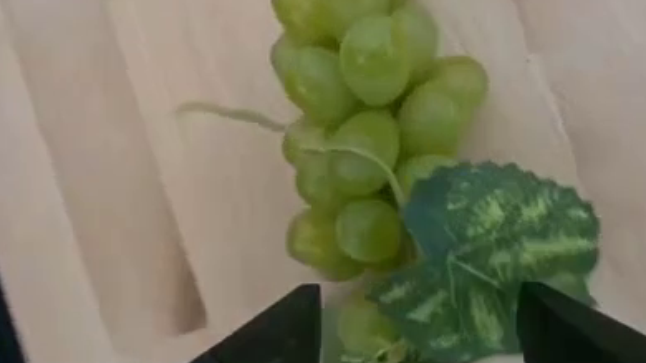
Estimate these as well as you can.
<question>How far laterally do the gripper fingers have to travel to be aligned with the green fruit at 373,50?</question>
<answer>left: 0.9 centimetres</answer>
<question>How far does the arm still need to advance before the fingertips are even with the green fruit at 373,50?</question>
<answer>3.5 centimetres</answer>
